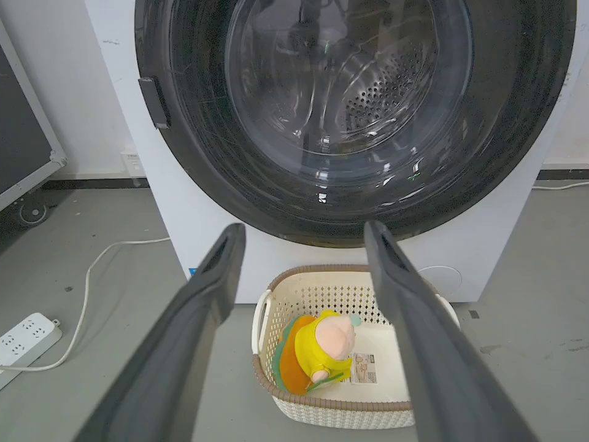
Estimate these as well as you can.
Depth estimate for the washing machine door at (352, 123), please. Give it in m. 0.446 m from the camera.
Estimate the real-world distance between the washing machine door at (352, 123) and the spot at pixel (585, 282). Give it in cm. Somewhere around 70.9 cm.
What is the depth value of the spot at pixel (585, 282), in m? I'd say 0.657 m.
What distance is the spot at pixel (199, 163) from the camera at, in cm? Approximately 41.6 cm.
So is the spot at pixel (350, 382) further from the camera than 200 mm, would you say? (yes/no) Yes.
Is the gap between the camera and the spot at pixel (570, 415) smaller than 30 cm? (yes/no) No.
